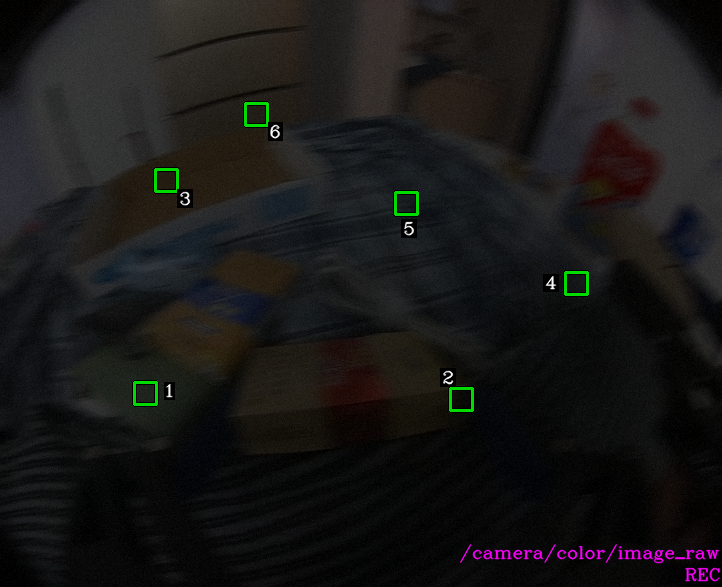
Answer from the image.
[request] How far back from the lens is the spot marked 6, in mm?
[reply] ~808 millimetres
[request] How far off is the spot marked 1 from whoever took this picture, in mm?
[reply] ~99 millimetres
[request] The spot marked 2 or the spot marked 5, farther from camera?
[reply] the spot marked 5
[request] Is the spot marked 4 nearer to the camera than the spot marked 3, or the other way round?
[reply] the spot marked 4
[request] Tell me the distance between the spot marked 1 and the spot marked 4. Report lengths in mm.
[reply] ~317 millimetres
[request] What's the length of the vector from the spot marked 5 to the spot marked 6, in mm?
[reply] ~933 millimetres
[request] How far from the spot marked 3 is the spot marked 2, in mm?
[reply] ~391 millimetres
